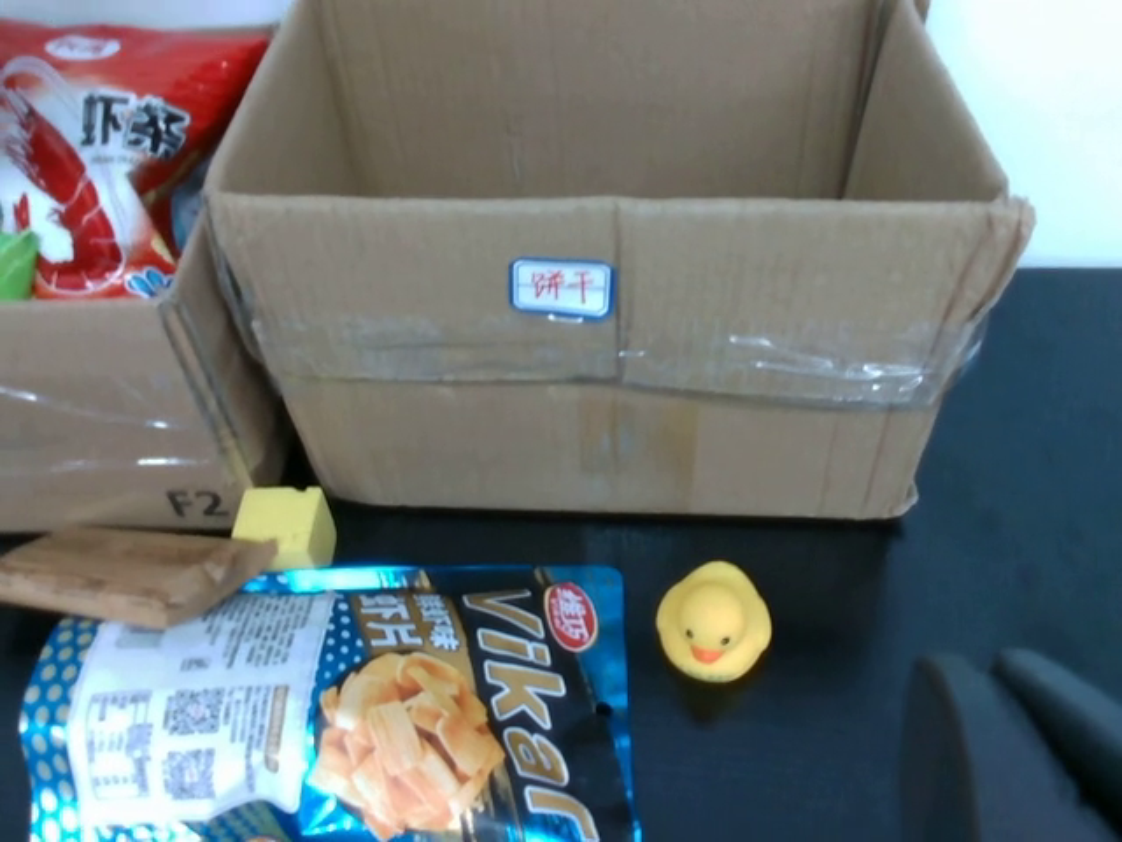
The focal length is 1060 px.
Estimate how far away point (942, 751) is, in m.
0.10
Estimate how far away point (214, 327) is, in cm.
43.2
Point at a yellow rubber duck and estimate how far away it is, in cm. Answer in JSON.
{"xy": [714, 620], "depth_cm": 42.6}
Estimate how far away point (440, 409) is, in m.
0.46
